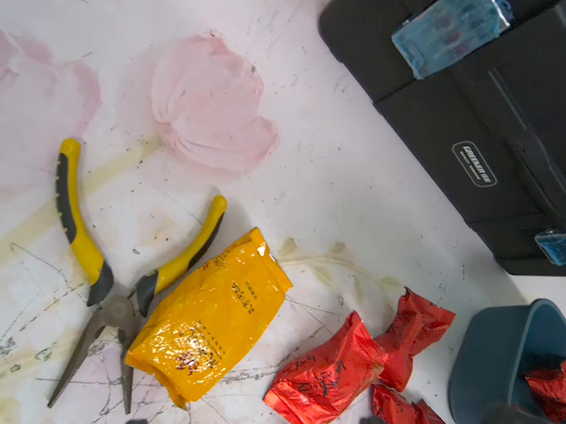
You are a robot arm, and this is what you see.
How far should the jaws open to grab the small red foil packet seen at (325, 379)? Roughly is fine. Roughly 5 cm.
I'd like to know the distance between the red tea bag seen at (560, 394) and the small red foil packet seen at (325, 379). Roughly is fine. 34 cm or so.
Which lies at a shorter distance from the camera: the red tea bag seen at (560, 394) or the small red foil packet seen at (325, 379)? The closer one is the small red foil packet.
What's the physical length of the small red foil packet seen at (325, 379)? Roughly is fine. I'd say 9 cm.
